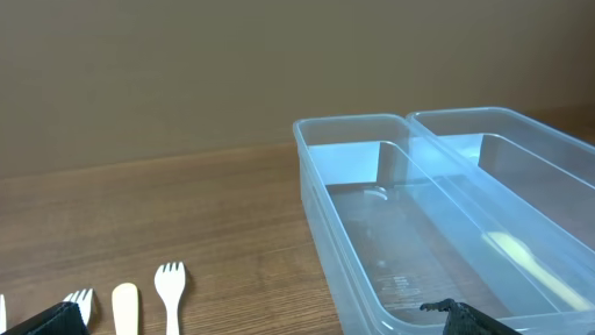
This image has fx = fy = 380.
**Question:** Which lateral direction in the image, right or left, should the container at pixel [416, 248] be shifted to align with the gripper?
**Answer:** left

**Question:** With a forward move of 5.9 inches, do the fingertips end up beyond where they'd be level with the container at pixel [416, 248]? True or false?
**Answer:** false

